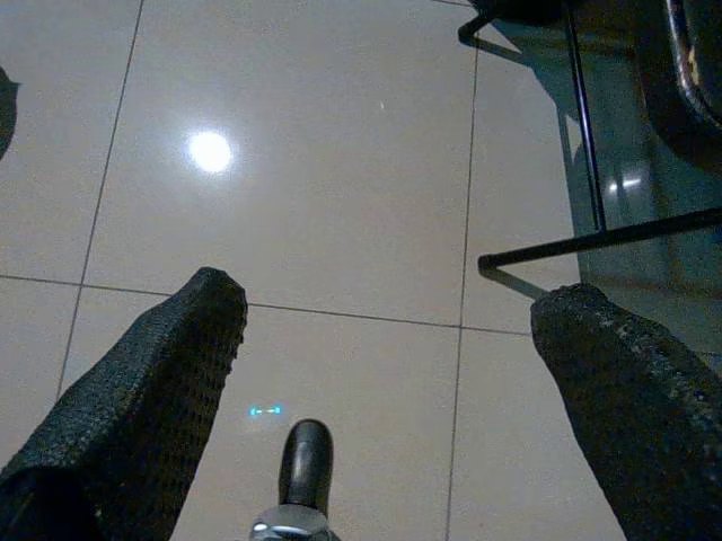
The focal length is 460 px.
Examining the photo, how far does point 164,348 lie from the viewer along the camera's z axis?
0.07 m

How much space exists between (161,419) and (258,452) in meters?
0.61

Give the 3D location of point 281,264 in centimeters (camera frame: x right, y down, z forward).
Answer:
(-11.8, 0.0, 69.1)

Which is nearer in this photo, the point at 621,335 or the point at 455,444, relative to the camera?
the point at 621,335

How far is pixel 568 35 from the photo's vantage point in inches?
26.74

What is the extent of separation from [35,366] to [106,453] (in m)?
0.72

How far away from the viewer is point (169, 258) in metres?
0.68

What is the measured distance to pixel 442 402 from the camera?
2.193 ft

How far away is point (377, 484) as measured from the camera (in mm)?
635

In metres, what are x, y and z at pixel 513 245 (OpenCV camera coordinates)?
(0.253, -0.031, 0.740)

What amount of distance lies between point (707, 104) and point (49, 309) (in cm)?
79.4

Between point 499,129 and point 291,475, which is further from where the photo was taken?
point 499,129

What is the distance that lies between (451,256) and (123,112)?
56.8 centimetres

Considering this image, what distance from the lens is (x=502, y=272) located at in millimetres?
728

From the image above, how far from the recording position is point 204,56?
2.444 feet

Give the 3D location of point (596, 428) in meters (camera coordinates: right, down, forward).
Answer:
(0.042, 0.029, 0.079)

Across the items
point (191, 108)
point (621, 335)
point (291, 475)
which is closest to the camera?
point (621, 335)

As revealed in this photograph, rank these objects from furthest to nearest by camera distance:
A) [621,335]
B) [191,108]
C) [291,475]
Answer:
[191,108] > [291,475] > [621,335]

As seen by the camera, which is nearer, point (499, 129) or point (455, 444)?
point (455, 444)

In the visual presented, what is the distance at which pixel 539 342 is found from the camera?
0.10 m

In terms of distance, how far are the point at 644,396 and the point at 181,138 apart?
2.483 feet

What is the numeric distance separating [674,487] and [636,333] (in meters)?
0.02

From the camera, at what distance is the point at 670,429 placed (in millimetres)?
62
